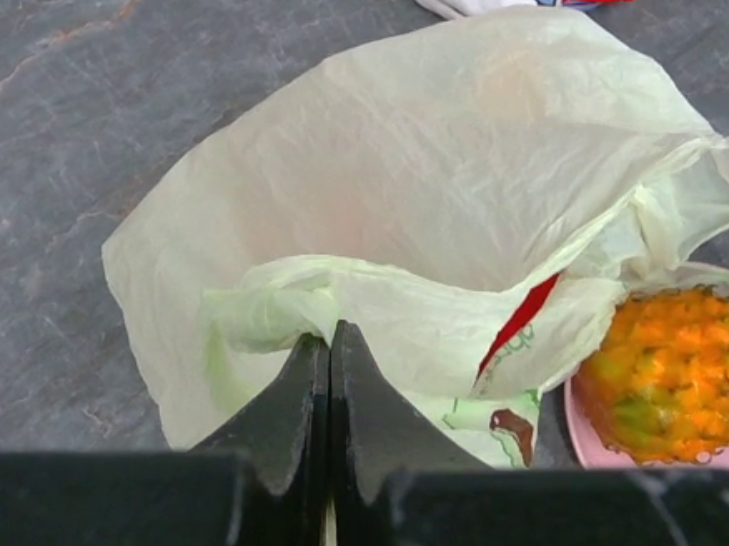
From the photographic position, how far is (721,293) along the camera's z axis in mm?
407

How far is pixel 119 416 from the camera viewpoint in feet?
1.325

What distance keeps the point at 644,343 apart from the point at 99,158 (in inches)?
14.77

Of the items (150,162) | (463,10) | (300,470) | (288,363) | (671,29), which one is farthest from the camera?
(671,29)

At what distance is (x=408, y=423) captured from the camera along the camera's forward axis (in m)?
0.088

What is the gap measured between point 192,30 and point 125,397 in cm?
27.5

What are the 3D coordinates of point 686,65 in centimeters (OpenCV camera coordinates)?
(27.0, -17.4, 54.9)

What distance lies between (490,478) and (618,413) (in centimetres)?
38.5

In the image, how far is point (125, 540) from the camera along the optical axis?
1.20 inches

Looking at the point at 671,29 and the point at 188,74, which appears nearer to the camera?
the point at 188,74

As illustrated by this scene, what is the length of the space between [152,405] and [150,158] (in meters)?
0.171

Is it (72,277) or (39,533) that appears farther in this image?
(72,277)

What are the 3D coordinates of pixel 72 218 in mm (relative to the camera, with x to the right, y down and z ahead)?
(-198, -37, 433)

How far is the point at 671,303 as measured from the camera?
1.320 ft

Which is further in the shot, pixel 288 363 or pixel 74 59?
pixel 74 59

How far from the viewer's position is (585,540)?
0.031 meters

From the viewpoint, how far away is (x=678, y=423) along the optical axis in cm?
36.0

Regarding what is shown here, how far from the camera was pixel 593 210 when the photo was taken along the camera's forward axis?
0.248 m

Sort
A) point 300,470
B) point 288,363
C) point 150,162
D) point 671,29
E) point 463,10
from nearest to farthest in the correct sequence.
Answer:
point 300,470, point 288,363, point 150,162, point 463,10, point 671,29

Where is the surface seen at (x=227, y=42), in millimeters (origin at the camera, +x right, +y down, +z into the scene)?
(-105, -176, 489)

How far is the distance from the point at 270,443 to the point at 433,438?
0.81 inches

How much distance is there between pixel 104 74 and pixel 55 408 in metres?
0.240

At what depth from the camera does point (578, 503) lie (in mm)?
32
